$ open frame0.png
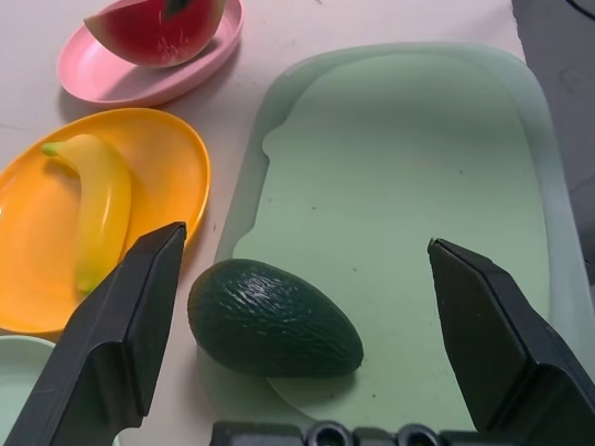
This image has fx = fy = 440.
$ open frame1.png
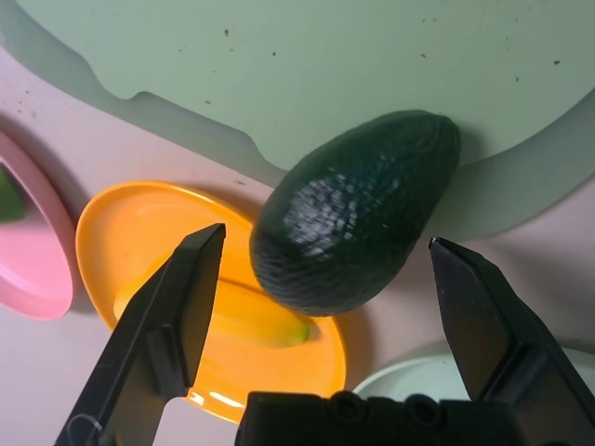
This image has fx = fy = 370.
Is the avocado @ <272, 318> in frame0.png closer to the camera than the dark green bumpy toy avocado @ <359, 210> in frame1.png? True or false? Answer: false
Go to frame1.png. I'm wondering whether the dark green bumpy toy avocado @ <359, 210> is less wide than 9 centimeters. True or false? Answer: true
